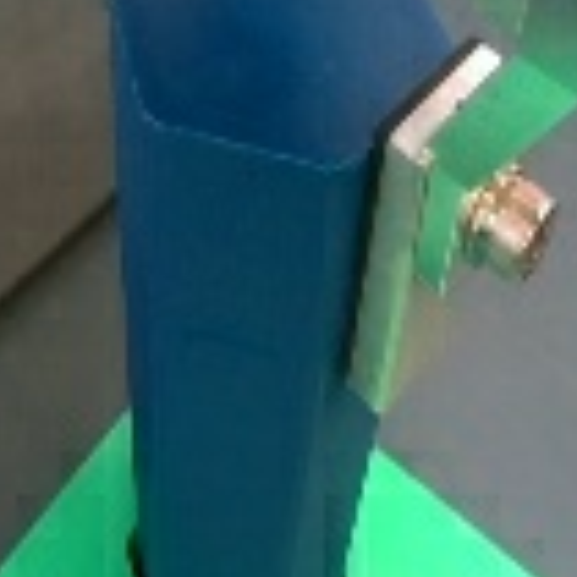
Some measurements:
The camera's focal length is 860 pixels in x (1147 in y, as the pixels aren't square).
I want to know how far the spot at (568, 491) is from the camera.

Approximately 29 cm

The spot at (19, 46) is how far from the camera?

Approximately 31 cm

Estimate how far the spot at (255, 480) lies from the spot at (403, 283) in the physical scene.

Approximately 4 cm

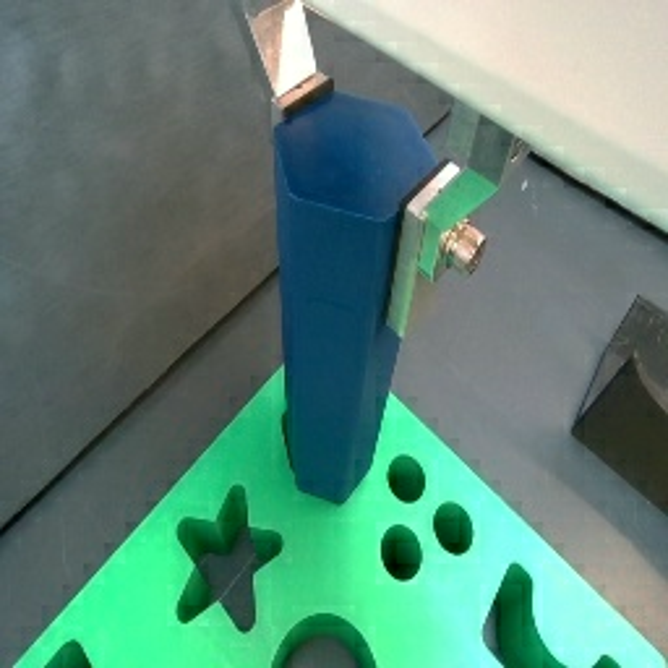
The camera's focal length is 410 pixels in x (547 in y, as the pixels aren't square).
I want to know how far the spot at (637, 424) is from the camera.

Approximately 27 cm

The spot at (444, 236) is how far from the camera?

Approximately 11 cm

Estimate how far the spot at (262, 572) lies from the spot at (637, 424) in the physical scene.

Approximately 25 cm

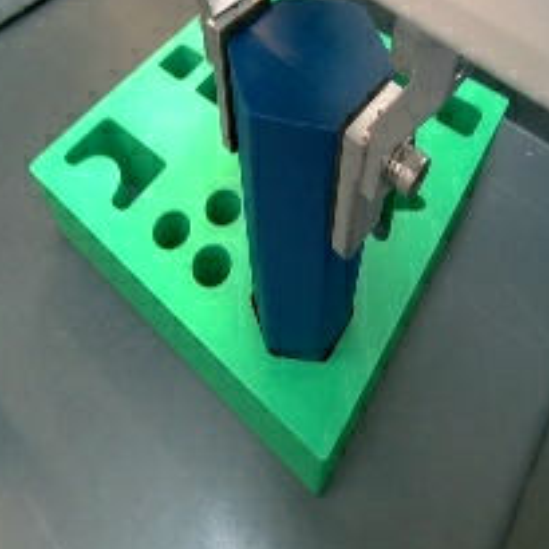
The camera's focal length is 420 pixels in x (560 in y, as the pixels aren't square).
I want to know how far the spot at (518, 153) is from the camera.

Approximately 33 cm

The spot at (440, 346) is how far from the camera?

Approximately 26 cm

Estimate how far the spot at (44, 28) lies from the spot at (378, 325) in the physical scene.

Approximately 41 cm

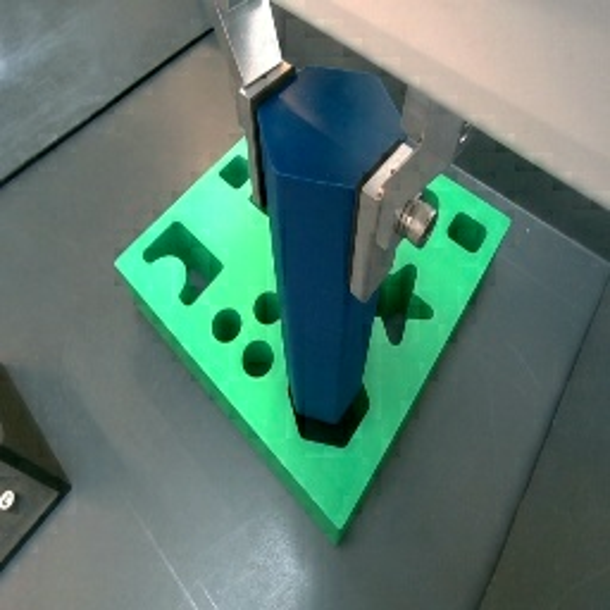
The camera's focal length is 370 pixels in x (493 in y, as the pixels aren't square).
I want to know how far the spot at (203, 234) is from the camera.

Approximately 31 cm

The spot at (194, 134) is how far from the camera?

Approximately 44 cm

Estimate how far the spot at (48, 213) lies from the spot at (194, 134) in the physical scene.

Approximately 17 cm

